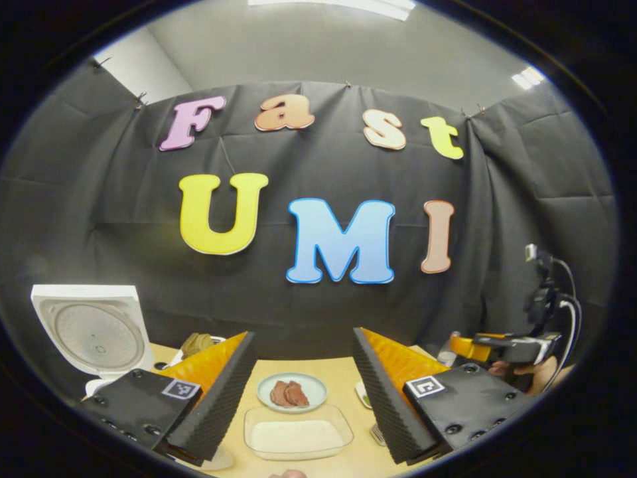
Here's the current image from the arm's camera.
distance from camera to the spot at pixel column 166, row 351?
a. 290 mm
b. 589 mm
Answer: b
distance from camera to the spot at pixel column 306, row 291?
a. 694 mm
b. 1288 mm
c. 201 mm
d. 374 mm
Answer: a
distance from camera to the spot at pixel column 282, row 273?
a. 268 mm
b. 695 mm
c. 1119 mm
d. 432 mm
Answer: b
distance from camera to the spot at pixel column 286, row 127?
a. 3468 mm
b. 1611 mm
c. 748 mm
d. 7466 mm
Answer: c
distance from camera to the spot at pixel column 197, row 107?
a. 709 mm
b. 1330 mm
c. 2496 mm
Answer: a
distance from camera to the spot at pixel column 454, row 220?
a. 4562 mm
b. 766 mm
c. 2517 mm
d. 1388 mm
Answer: b
